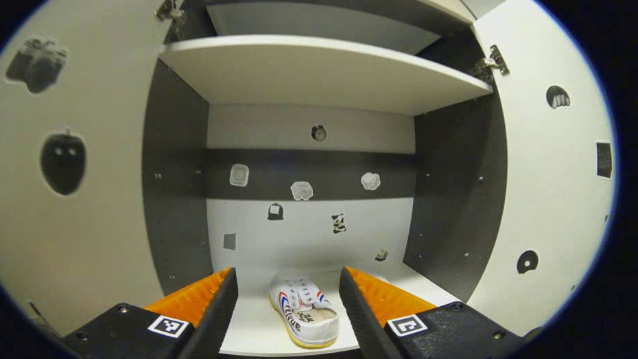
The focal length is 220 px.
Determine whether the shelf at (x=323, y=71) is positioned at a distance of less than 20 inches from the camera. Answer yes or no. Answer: yes
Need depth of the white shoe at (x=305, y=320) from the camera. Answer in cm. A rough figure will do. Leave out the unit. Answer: 25
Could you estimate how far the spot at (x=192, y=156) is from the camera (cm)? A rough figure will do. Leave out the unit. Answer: 33
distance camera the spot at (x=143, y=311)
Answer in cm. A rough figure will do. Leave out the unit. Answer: 5
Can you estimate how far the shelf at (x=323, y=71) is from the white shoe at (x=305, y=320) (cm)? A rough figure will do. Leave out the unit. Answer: 40
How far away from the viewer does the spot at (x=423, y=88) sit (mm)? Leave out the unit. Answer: 300
